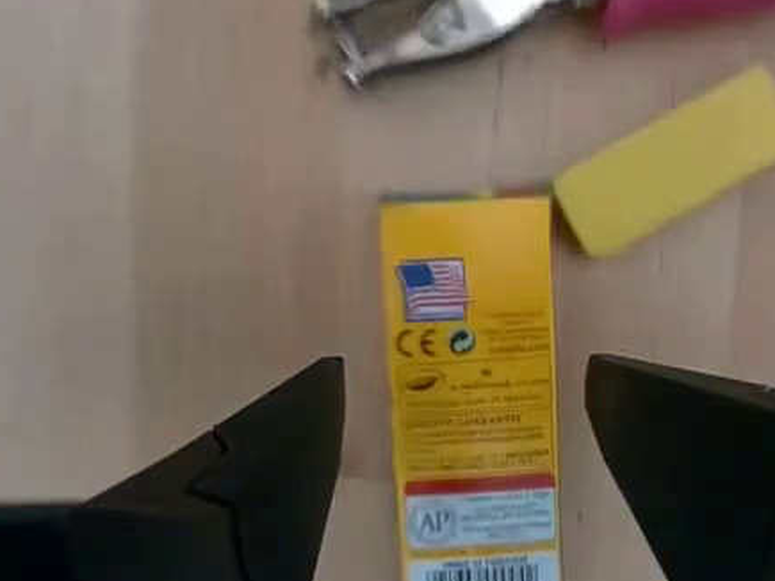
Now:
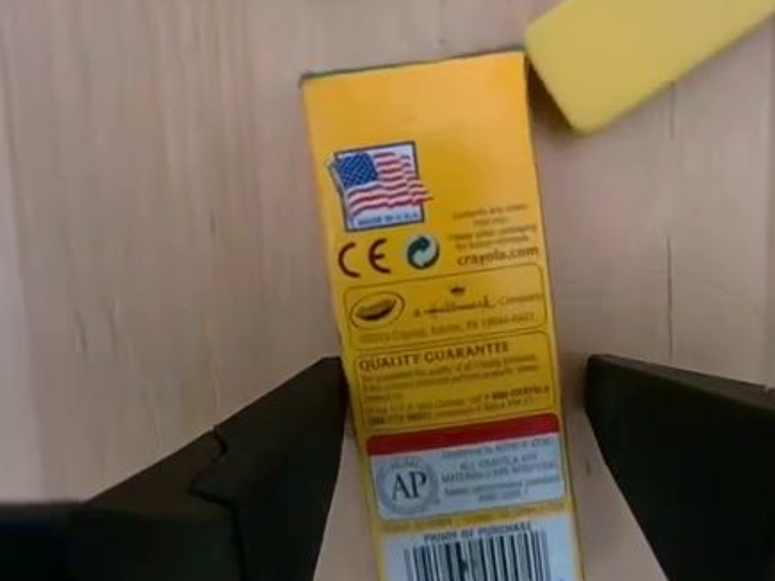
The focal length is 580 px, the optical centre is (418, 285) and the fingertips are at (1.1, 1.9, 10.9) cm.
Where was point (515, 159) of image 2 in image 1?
[538, 277]
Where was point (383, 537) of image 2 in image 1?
[411, 561]
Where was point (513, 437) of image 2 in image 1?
[519, 489]
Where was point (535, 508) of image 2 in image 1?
[531, 546]
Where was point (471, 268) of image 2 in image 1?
[498, 356]
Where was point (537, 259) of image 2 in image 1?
[548, 352]
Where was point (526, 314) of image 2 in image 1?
[536, 394]
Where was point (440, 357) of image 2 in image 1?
[468, 423]
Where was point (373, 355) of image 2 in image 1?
[416, 417]
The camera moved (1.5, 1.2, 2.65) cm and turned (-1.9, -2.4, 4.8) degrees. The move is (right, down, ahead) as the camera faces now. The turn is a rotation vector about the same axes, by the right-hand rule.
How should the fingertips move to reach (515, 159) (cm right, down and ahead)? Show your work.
Match in image 1: (538, 277)
Lens distortion: small
With the camera's turn undone = (538, 277) rotated by (1.9, 2.4, -4.8) degrees = (562, 246)
Parallax in y = 246 - 159 = 87 px
Pixels from centre = 246 - 285 = -39 px
Depth = (focal length * move down - pixels from centre * move ahead) / parallax = (580 * 1.2 - (-39) * 2.65) / 87 = (696 - (-103.35)) / 87 = 799.35 / 87 = 9.2 cm
Right of the camera = (x - centre x) * depth / focal length = (515 - 418) * 9.2 / 580 = 1.5 cm
Down from the camera = (y - centre y) * depth / focal length = (159 - 285) * 9.2 / 580 = -2.0 cm
From the fingertips = (right, down, depth) - fingertips = (1.5, -2.0, 9.2) - (1.1, 1.9, 10.9) = (0.4, -3.9, -1.7) cm
Is that point where the fingertips would close? no
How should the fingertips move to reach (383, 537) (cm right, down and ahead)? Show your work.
Match in image 1: (411, 561)
Lens distortion: small
With the camera's turn undone = (411, 561) rotated by (1.9, 2.4, -4.8) degrees = (457, 537)
Parallax in x = 457 - 383 = 74 px
Pixels from centre = 457 - 418 = 39 px
Depth = (focal length * move right - pixels from centre * move ahead) / parallax = (580 * 1.5 - 39 * 2.65) / 74 = (870 - 103.35) / 74 = 766.65 / 74 = 10.4 cm
Right of the camera = (x - centre x) * depth / focal length = (383 - 418) * 10.4 / 580 = -0.6 cm
Down from the camera = (y - centre y) * depth / focal length = (537 - 285) * 10.4 / 580 = 4.5 cm
From the fingertips = (right, down, depth) - fingertips = (-0.6, 4.5, 10.4) - (1.1, 1.9, 10.9) = (-1.7, 2.6, -0.5) cm
Is that point where the fingertips would close? no
